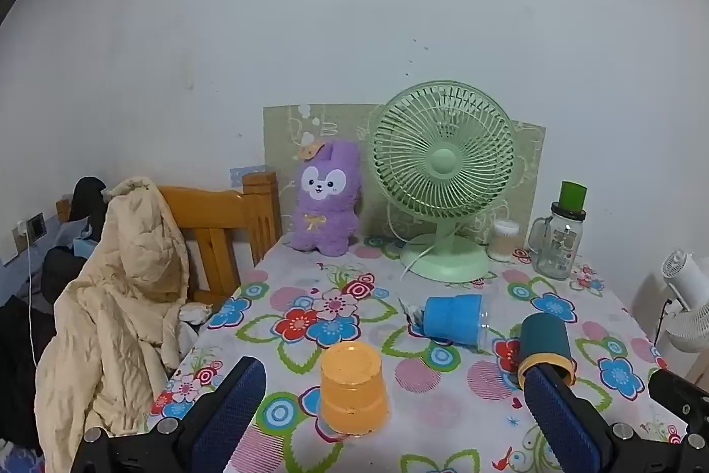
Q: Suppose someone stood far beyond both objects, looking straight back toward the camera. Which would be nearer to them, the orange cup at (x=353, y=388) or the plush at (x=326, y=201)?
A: the plush
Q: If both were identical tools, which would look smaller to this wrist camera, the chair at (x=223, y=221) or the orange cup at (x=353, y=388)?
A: the chair
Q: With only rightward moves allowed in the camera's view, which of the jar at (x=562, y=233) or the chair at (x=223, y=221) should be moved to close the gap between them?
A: the chair
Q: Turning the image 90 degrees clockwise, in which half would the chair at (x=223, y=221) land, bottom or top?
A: top
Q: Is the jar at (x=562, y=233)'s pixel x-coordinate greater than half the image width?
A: yes
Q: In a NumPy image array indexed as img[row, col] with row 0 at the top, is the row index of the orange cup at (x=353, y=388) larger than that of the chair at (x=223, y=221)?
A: yes
